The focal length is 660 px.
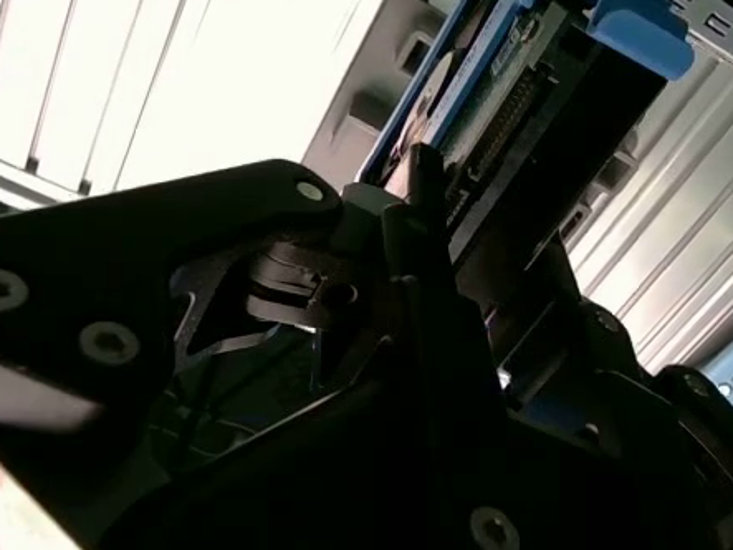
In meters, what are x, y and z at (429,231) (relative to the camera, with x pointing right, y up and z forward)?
(0.011, 0.008, 0.114)

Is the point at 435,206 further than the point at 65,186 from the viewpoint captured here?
No

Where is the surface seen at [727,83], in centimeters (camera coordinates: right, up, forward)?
(25.8, 13.7, 44.1)

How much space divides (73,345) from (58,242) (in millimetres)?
17

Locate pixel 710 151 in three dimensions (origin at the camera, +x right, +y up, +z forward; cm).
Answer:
(25.9, 9.3, 46.9)

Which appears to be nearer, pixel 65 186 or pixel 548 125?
pixel 548 125

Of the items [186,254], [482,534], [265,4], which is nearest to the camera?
[482,534]

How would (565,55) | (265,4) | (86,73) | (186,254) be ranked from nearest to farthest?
(186,254)
(565,55)
(265,4)
(86,73)

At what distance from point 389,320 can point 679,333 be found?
1.778 feet

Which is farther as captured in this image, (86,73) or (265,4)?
(86,73)

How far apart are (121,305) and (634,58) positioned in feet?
0.307

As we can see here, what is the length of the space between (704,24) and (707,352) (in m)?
0.393

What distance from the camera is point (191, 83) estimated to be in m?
0.469

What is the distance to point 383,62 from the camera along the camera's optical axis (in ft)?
1.464

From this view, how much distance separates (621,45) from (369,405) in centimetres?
7.7

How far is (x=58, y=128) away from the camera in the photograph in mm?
494

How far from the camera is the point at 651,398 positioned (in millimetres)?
99

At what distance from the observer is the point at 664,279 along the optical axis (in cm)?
53.2

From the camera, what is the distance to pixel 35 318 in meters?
0.071

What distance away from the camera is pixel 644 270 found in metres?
0.529

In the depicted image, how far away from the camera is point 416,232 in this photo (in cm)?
11.2

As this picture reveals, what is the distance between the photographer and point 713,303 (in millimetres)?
542

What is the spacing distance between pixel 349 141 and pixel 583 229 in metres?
0.198
